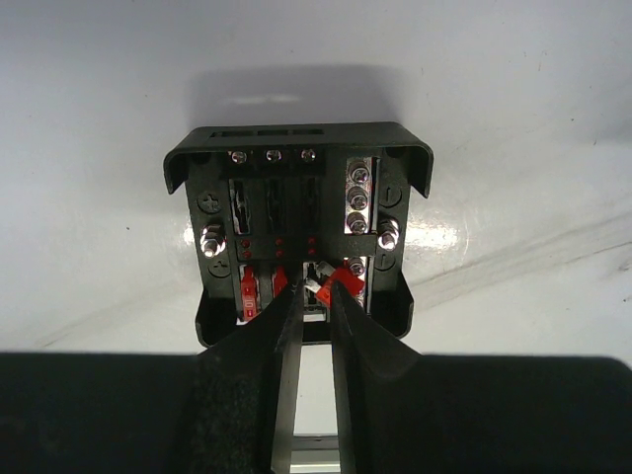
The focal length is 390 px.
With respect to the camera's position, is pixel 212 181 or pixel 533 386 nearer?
pixel 533 386

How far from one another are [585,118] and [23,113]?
22.8 cm

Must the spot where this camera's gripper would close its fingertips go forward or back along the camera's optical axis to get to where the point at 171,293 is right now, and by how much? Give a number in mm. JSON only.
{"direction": "forward", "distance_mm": 42}

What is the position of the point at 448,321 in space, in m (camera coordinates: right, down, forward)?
(0.072, 0.045, 0.210)

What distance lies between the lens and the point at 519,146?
16.6 cm

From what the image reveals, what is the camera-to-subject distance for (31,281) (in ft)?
0.606

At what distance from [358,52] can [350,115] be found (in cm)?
2.3

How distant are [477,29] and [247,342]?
0.456 feet

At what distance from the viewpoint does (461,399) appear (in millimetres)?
32

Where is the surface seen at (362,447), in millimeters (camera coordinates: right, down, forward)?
(8, 34, 63)

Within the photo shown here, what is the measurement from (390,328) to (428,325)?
0.051 meters

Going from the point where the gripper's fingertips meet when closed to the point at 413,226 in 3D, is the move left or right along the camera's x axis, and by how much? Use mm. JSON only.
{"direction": "right", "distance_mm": 52}

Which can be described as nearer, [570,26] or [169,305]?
[570,26]

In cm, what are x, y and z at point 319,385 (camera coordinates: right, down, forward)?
(0.2, 8.6, 22.6)

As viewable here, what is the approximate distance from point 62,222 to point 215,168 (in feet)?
0.275

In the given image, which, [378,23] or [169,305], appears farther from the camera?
[169,305]

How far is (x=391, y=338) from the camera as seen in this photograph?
90 millimetres

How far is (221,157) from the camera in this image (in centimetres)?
14.0

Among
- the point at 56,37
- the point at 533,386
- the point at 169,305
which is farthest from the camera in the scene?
the point at 169,305

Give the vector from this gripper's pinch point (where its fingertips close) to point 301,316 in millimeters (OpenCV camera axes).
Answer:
(1, 10, -10)

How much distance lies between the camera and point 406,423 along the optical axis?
0.129ft

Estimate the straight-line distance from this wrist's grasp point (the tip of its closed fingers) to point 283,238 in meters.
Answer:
0.019

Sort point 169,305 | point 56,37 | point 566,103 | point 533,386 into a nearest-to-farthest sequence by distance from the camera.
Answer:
1. point 533,386
2. point 56,37
3. point 566,103
4. point 169,305

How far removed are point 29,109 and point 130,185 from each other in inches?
1.77

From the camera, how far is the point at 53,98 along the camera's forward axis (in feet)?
0.481

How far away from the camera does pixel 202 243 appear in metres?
0.152

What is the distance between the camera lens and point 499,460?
2.9 centimetres
